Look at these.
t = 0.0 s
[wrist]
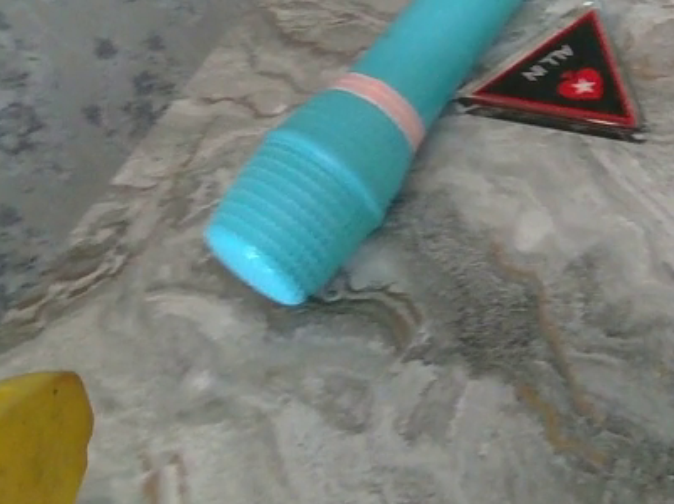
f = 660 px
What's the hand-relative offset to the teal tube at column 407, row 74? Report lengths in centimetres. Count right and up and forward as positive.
(-0.3, +0.3, +14.0)

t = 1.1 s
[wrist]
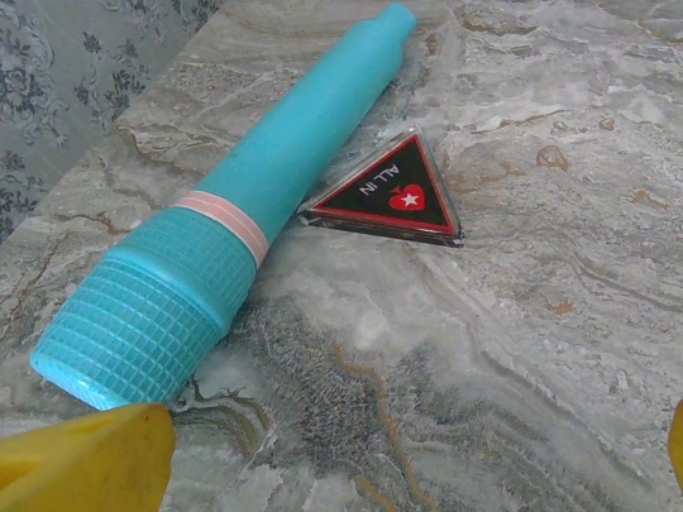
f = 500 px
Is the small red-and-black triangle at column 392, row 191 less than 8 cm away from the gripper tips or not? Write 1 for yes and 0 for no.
0

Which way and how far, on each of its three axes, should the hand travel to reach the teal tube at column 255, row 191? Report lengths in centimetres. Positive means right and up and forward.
(-5.8, +1.2, +9.9)

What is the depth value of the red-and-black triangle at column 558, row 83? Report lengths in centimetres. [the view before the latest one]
23.1

